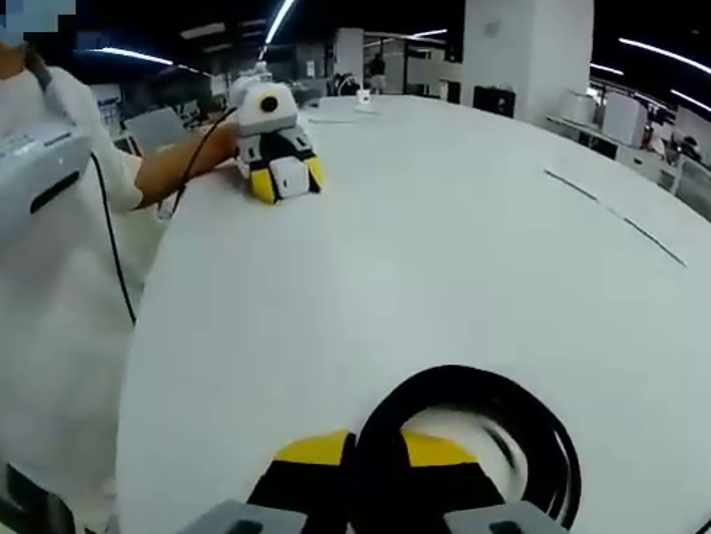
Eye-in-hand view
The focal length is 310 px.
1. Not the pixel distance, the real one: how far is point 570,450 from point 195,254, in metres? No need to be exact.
0.29 m
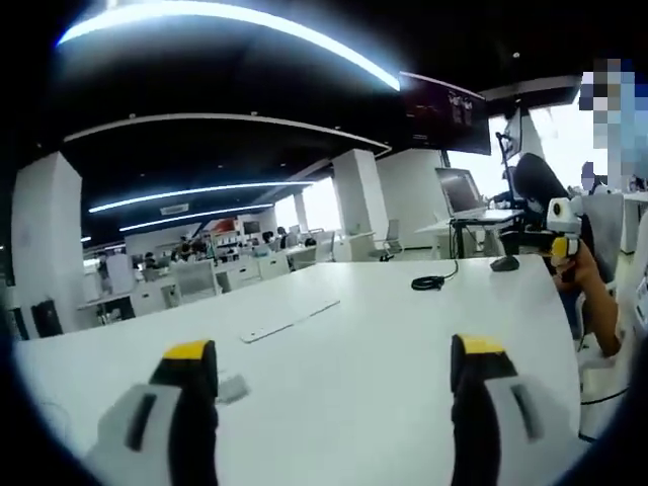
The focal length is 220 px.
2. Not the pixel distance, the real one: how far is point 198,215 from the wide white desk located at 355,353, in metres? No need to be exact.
6.29 m
